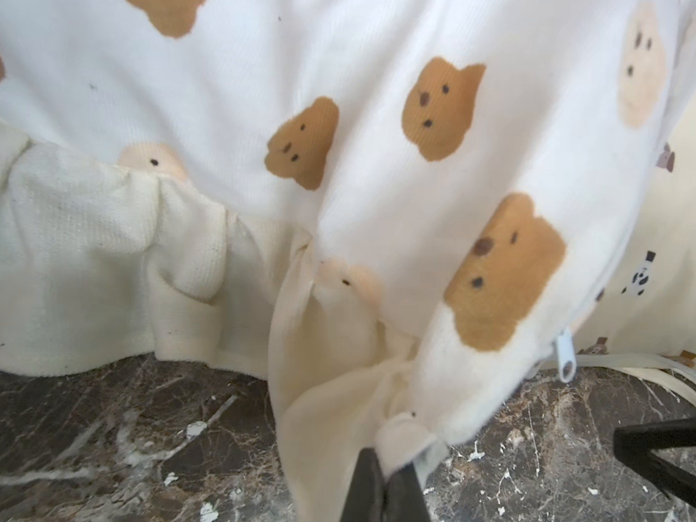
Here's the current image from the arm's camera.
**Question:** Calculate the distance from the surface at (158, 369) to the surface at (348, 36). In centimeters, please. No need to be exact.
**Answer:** It comes to 18 cm.

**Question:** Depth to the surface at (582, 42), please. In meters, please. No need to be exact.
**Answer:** Around 0.09 m.

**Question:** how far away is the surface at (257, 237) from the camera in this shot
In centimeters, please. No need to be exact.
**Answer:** Maybe 20 cm.

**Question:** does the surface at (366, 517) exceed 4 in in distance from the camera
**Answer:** Nope.

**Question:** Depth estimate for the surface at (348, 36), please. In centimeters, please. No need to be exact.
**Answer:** The camera is 13 cm from the surface at (348, 36).

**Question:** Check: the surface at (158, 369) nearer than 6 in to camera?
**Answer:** Nope.

